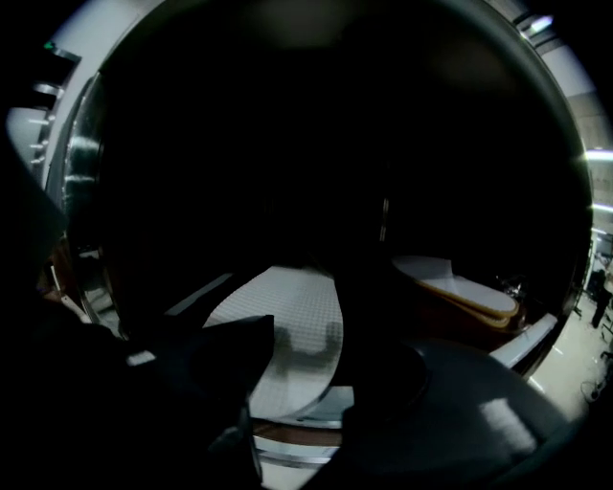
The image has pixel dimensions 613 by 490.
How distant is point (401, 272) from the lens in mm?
254

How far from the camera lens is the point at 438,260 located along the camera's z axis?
8.95 inches

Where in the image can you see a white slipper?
[287,330]

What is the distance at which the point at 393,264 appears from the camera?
0.29m
